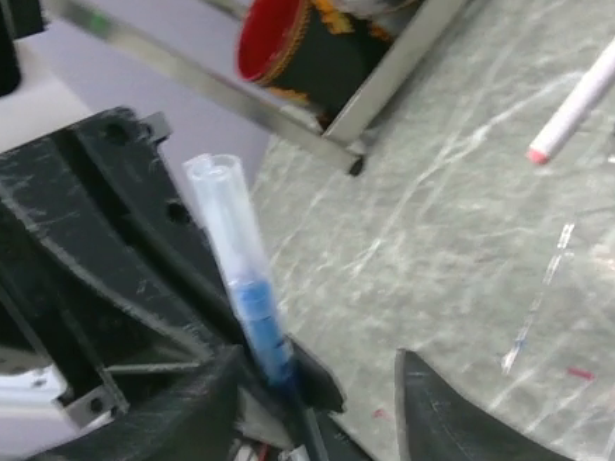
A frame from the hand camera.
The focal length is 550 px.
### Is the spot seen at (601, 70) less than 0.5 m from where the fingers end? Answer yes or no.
yes

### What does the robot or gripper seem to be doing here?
It seems to be holding or moving a clear tube with a blue section.

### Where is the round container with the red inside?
It is next to the metal frame near the top of the photo.

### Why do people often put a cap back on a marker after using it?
The cap helps keep the ink from drying out.

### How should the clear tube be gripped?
Gently, keeping it steady

